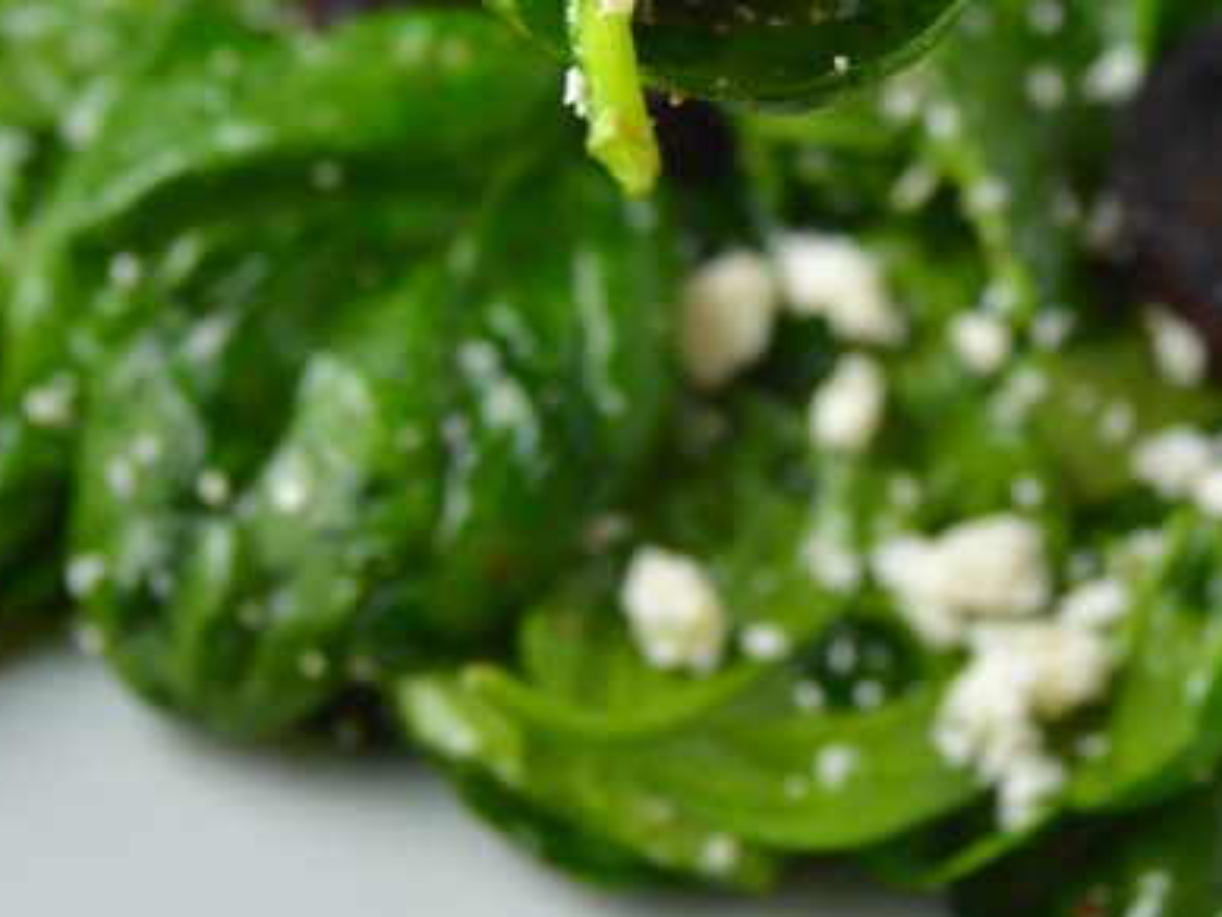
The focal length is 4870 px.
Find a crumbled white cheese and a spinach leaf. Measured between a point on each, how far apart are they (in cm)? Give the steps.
Crumbled white cheese: pixel (1022, 707), depth: about 40.6 cm
Spinach leaf: pixel (338, 357), depth: about 41.8 cm
Offset across the image: about 6.4 cm
Depth offset = 41.8 - 40.6 = 1.2 cm
Distance = sqrt(offset across the image^2 + depth offset^2) = sqrt(6.4^2 + 1.2^2) = 6.5 cm
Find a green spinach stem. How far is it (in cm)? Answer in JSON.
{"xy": [609, 55], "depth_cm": 33.1}
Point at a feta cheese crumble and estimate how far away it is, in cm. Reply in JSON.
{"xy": [965, 575], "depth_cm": 41.5}
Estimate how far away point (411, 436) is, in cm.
41.0
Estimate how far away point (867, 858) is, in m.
0.408
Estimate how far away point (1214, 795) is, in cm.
40.9
